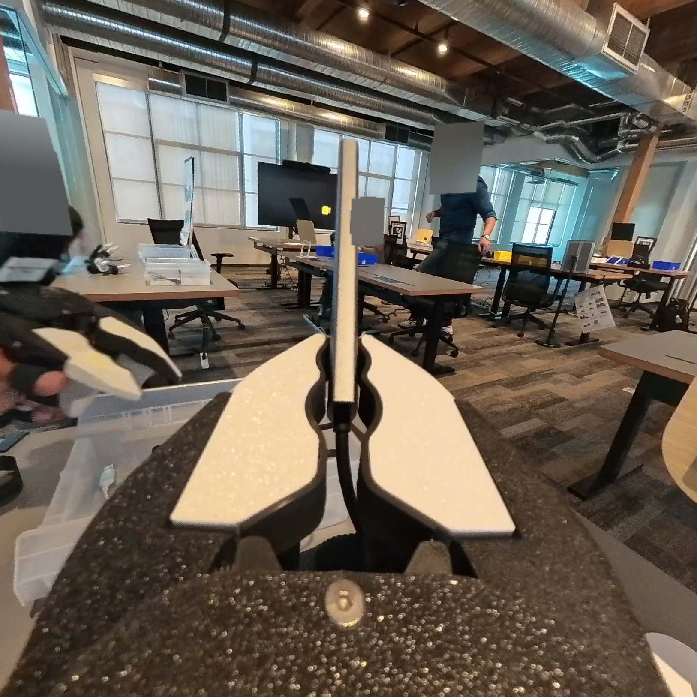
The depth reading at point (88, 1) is 357 centimetres.
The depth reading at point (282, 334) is 346 centimetres.
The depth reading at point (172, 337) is 314 centimetres.
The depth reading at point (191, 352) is 284 centimetres.
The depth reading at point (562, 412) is 236 centimetres.
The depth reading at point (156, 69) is 507 centimetres.
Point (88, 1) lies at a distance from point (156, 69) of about 159 centimetres.
